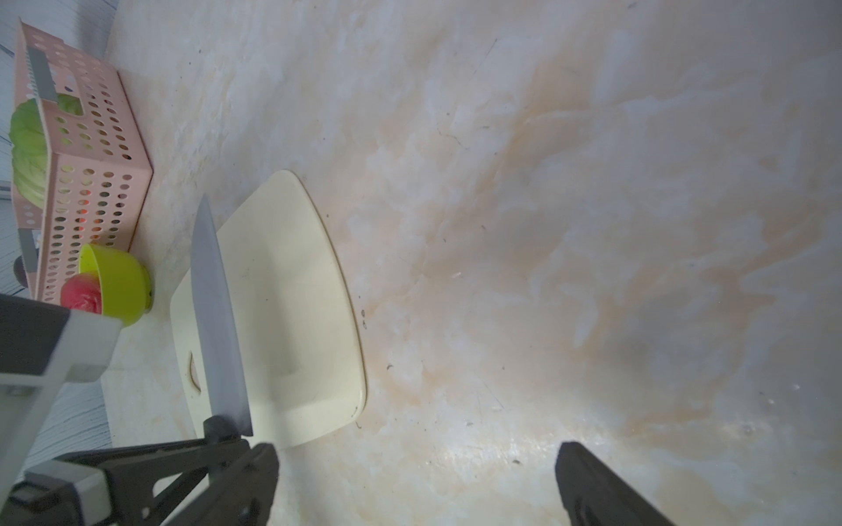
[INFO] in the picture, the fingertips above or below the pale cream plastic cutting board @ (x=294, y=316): below
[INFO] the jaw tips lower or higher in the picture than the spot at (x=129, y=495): higher
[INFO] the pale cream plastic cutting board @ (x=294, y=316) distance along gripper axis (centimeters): 12.3
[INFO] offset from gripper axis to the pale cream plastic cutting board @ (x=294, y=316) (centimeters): left: 9.5 / down: 4.2
